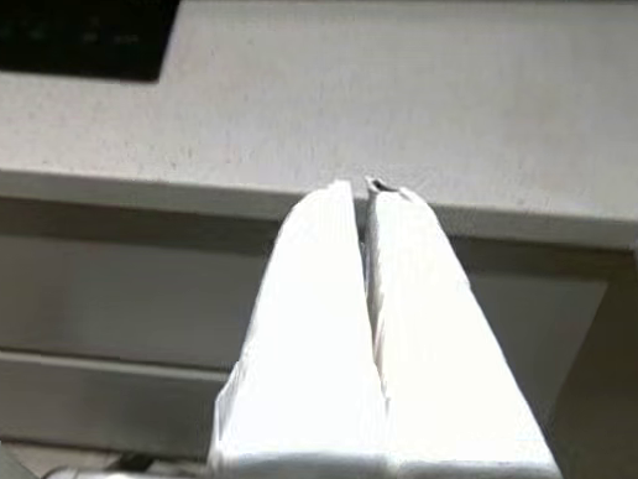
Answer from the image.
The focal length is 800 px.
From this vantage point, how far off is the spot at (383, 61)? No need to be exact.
70 cm
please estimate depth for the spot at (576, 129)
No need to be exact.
66 cm
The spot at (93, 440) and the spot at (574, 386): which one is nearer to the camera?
the spot at (574, 386)
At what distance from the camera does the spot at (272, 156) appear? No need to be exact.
63 cm
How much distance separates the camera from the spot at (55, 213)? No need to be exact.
68 cm
